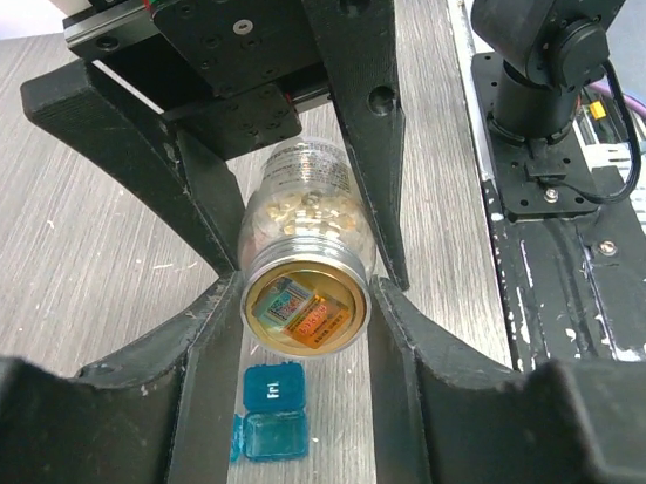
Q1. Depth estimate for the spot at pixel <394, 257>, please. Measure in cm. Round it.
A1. Depth: 17 centimeters.

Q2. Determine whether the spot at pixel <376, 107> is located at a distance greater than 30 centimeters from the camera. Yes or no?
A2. No.

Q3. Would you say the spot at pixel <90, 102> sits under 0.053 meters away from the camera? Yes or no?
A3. No.

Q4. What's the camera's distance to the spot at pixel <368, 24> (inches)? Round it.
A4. It's 5 inches away.

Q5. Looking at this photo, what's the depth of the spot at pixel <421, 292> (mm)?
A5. It's about 340 millimeters away.

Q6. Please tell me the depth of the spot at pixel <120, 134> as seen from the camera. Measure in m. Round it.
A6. The spot at pixel <120, 134> sits about 0.13 meters away.

